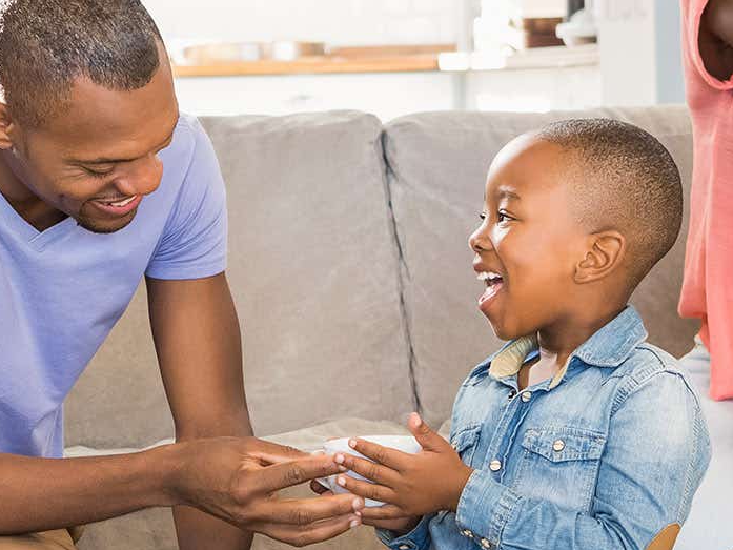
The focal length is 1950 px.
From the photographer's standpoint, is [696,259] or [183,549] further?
[696,259]

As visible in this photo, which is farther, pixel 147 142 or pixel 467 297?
pixel 467 297

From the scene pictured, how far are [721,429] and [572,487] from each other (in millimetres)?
407

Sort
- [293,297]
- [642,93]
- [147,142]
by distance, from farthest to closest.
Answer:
[642,93] > [293,297] > [147,142]

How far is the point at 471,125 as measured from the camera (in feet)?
8.92

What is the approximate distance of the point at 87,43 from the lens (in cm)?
152

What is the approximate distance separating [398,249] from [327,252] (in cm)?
10

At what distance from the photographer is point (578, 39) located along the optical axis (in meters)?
4.60

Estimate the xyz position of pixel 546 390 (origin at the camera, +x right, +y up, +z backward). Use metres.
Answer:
(0.16, -0.10, -1.71)

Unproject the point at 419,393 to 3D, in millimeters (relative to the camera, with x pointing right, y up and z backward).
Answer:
(70, -159, -2631)

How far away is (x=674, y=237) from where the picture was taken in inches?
69.6

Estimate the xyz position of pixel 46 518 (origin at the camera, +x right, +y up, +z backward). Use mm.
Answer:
(-262, -200, -1596)

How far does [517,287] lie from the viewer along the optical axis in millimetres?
1695

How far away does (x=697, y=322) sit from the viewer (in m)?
2.54

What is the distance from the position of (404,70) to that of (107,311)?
406 cm

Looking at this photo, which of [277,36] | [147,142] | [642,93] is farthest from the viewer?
[277,36]

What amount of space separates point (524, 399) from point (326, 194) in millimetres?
994

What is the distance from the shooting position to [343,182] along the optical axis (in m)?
2.68

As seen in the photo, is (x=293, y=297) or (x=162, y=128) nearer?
(x=162, y=128)

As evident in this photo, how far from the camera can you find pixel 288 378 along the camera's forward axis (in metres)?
2.59

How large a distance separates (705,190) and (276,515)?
78 centimetres

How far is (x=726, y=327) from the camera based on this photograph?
2060mm

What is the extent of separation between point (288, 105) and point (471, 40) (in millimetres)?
1188
